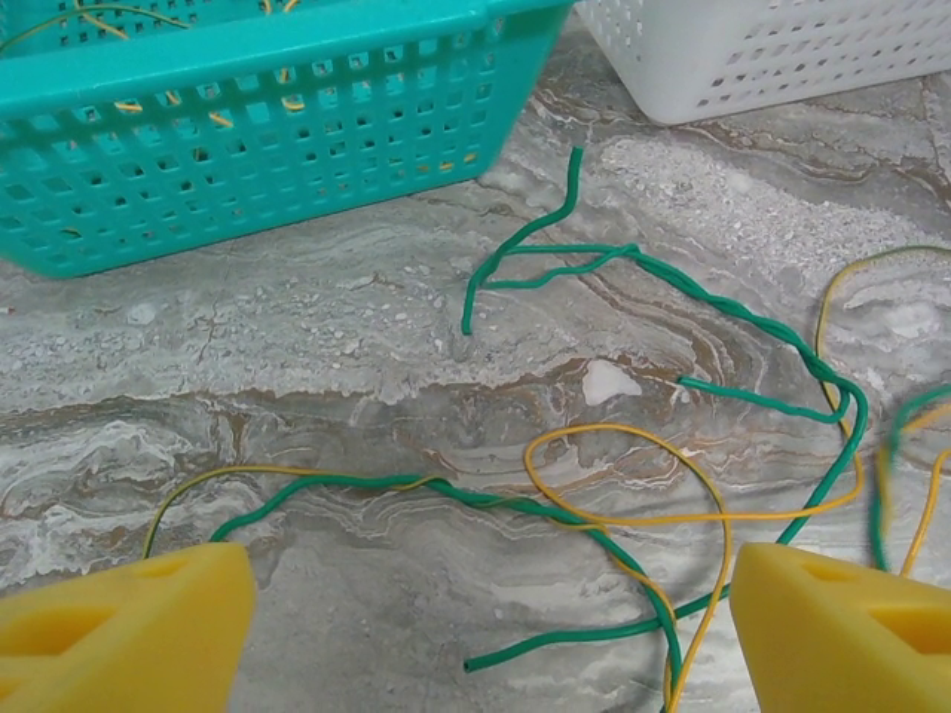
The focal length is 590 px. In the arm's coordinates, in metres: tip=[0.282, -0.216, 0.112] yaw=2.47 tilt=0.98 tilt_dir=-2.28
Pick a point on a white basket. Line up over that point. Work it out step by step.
White basket: pixel (694, 60)
Spot straight below the gripper: (471, 633)
Error right in the picture ≈ 0.085 m
Error up in the picture ≈ 0.204 m
Picture right, in the arm's axes = (cos(yaw), sin(yaw)) = (cos(2.47), sin(2.47)) = (-0.783, 0.622)
Picture up, in the arm's axes = (-sin(yaw), cos(yaw)) = (-0.622, -0.783)
Move = error right × picture right + error up × picture up = 0.085 × (-0.783, 0.622) + 0.204 × (-0.622, -0.783) = (-0.193, -0.107) m
Target = tip + move = (0.282, -0.216) + (-0.193, -0.107) = (0.089, -0.323) m
Length of the move = √((-0.193)² + (-0.107)²) = 0.221 m
Lined up before the move (within 0.02 m)? 0.221 ≥ 0.02, so no
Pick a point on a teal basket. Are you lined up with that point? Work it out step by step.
Teal basket: pixel (170, 140)
Spot straight below the gripper: (471, 633)
Error right in the picture ≈ -0.092 m
Error up in the picture ≈ 0.122 m
Picture right, in the arm's axes = (cos(yaw), sin(yaw)) = (cos(2.47), sin(2.47)) = (-0.783, 0.622)
Picture up, in the arm's axes = (-sin(yaw), cos(yaw)) = (-0.622, -0.783)
Move = error right × picture right + error up × picture up = -0.092 × (-0.783, 0.622) + 0.122 × (-0.622, -0.783) = (-0.004, -0.153) m
Target = tip + move = (0.282, -0.216) + (-0.004, -0.153) = (0.278, -0.369) m
Length of the move = √((-0.004)² + (-0.153)²) = 0.153 m
Lined up (within 0.02 m)? 0.153 ≥ 0.02, so no
